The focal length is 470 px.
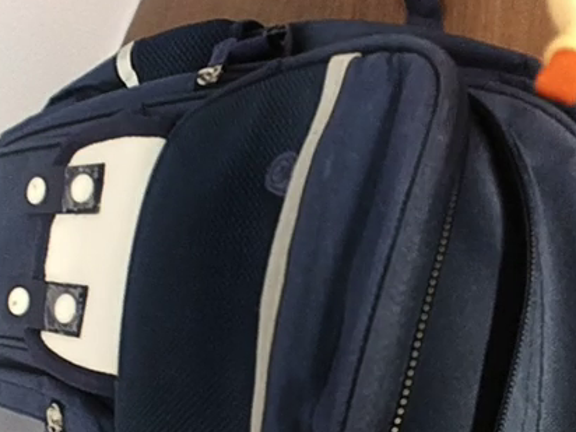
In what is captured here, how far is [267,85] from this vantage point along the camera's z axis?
0.17 meters

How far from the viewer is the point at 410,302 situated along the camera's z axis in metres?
0.09

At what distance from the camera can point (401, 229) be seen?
3.71 inches

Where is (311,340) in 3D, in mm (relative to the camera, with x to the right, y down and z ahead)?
(6, 35, 128)

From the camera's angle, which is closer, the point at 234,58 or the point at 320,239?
the point at 320,239

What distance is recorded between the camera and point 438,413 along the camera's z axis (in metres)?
0.11

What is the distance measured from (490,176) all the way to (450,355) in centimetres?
5.3

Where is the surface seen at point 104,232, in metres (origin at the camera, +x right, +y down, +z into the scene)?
(-0.087, 0.006, 0.212)

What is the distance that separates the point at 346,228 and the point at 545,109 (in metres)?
0.08

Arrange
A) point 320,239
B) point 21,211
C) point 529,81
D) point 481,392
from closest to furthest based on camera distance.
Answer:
point 481,392
point 320,239
point 529,81
point 21,211

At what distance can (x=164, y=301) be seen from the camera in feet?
0.56

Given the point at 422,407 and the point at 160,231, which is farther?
the point at 160,231

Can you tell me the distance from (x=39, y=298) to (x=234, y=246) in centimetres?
12.6

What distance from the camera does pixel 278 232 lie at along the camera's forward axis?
0.15m

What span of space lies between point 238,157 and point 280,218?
0.03 meters

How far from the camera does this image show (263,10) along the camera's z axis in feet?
1.16

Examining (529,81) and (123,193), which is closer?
(529,81)

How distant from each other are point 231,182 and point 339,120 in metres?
0.05

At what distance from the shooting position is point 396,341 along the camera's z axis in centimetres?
8.5

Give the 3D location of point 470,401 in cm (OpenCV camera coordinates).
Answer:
(4.7, 4.8, 10.9)

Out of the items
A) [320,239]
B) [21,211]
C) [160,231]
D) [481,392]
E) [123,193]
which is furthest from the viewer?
[21,211]

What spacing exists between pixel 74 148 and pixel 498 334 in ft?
0.72

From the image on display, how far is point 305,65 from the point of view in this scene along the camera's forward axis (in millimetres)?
161
